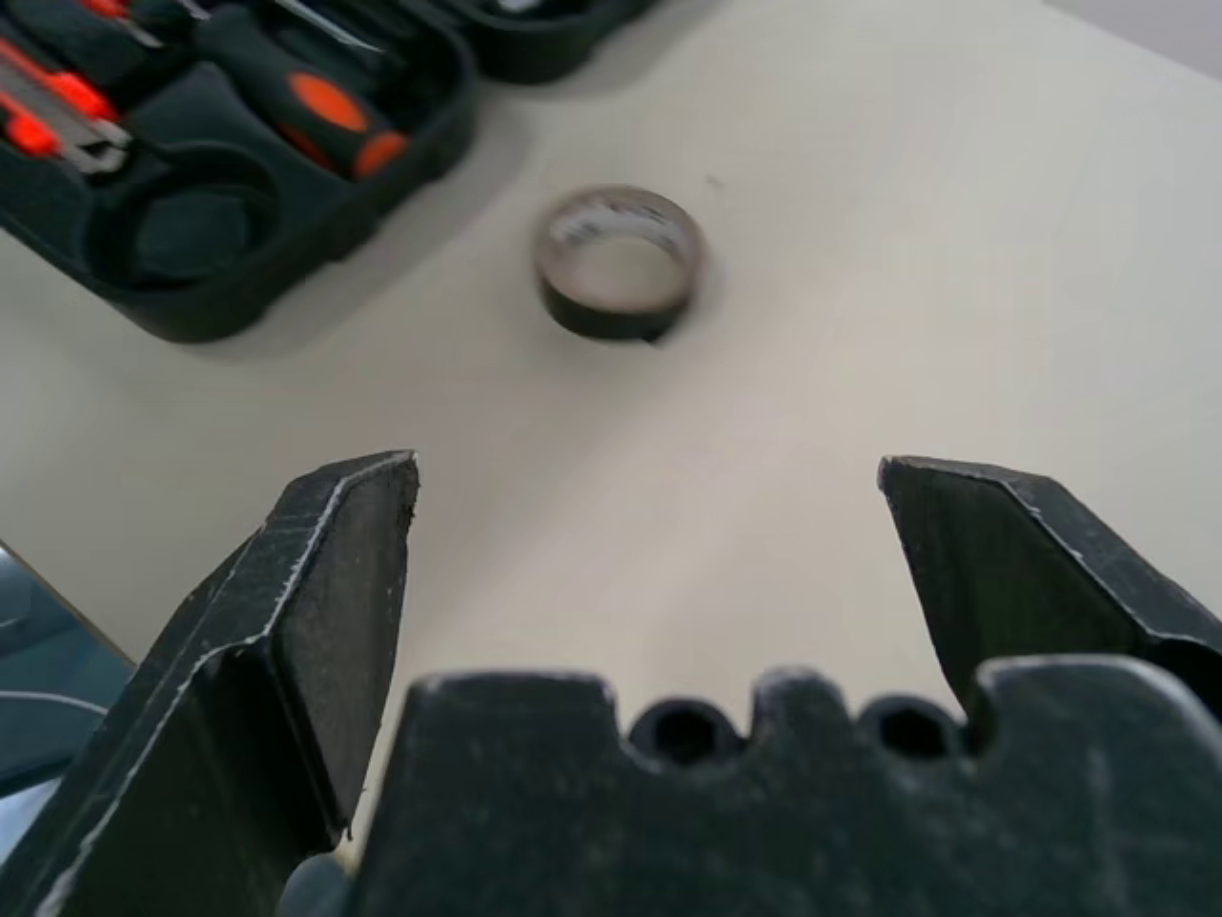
Input: If a divider is placed between the dark tape roll at pixel <617, 211> and the screwdriver handle at pixel <325, 119>, on which side of it in the image does the screwdriver handle at pixel <325, 119> end up, left or right?
Output: left
Input: A card covers exactly one half of the image, right or left. Which half must it be if the screwdriver handle at pixel <325, 119> is showing?
Output: right
